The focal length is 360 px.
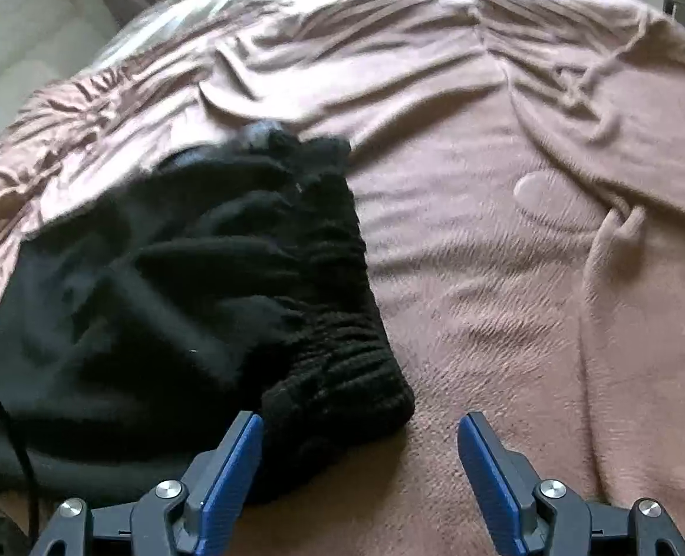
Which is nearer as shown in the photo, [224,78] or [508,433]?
[508,433]

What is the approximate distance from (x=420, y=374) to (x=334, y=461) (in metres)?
0.052

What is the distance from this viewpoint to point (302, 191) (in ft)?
0.659

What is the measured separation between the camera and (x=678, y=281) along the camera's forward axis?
13.7 centimetres

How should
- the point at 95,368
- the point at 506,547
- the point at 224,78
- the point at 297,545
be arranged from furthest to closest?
the point at 224,78 > the point at 95,368 > the point at 297,545 > the point at 506,547

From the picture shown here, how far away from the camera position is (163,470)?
14.6cm

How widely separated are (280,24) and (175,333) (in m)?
0.536

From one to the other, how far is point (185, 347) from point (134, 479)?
0.238ft

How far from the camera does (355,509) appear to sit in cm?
13.1

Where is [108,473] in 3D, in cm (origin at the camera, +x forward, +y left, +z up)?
(14.6, 12.2, -9.4)

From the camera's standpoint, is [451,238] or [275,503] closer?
[275,503]

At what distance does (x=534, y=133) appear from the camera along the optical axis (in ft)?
0.720

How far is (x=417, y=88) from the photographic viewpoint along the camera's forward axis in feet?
0.970

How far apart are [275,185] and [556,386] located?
0.582 ft

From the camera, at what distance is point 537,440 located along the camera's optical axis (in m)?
0.124

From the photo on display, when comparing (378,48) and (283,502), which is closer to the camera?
(283,502)

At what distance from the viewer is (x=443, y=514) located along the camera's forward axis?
12.0 cm

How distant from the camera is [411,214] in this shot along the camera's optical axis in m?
0.204

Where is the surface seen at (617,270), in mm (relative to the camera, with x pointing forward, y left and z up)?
(150, -134, 9)

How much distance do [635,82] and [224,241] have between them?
1.270 ft

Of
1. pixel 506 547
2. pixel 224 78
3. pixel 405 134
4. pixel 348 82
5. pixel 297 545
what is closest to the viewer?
pixel 506 547

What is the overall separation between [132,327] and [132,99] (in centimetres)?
62.9

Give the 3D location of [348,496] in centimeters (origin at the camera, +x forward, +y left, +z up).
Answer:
(13.5, -0.1, -8.8)
